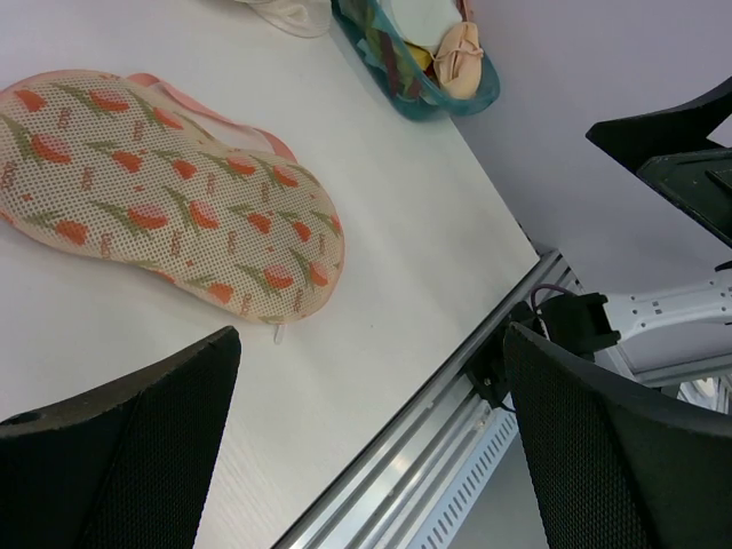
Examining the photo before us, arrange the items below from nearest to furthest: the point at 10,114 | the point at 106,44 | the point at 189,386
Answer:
the point at 189,386 → the point at 10,114 → the point at 106,44

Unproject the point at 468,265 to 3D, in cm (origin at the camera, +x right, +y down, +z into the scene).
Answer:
(14.4, -1.6, 67.3)

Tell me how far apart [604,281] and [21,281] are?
33.71 inches

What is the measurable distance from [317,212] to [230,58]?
0.238 metres

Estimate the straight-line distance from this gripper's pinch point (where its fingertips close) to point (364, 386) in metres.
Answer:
0.346

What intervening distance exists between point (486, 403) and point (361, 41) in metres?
0.558

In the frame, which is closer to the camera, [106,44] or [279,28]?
[106,44]

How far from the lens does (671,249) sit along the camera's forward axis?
736 millimetres

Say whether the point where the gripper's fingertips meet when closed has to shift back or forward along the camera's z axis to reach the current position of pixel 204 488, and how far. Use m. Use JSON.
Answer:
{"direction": "back", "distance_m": 0.031}

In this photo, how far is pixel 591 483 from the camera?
88 mm

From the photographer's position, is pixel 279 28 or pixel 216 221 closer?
pixel 216 221

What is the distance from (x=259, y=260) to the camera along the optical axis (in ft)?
1.334

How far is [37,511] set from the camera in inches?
2.48

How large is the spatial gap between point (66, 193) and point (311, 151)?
0.291 metres

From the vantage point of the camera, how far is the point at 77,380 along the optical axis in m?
0.328

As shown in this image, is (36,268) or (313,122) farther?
(313,122)

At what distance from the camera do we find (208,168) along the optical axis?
0.398 m

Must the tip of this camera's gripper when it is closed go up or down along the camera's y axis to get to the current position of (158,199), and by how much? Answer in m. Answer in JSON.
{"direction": "up", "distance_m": 0.082}

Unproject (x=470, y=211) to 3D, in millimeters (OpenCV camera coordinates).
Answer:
(160, -107, 730)

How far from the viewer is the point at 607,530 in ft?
0.271

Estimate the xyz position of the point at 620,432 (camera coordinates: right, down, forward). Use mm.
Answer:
(43, 27, 77)

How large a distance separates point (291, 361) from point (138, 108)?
0.883ft

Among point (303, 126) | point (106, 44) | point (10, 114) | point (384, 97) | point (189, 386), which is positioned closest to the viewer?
point (189, 386)

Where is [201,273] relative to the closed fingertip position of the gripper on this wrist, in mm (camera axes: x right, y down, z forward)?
(-141, -21, 225)

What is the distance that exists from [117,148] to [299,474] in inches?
12.65

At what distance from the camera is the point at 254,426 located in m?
0.394

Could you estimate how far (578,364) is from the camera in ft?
0.348
